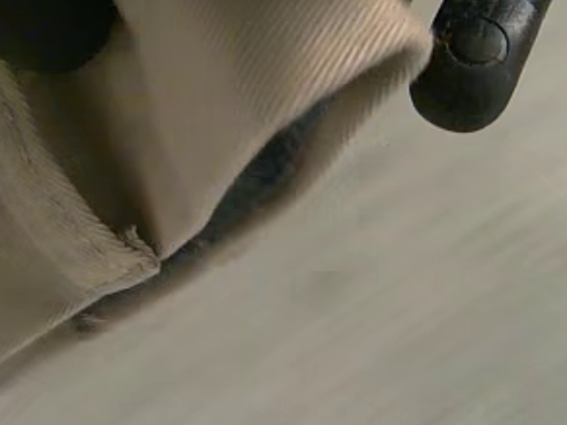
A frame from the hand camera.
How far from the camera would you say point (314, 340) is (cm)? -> 56.9cm
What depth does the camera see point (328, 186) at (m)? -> 0.582m
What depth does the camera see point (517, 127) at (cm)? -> 59.9cm
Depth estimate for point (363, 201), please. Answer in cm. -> 58.3cm
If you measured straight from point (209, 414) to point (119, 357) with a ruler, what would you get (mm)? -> 74mm
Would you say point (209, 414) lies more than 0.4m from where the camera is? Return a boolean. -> true
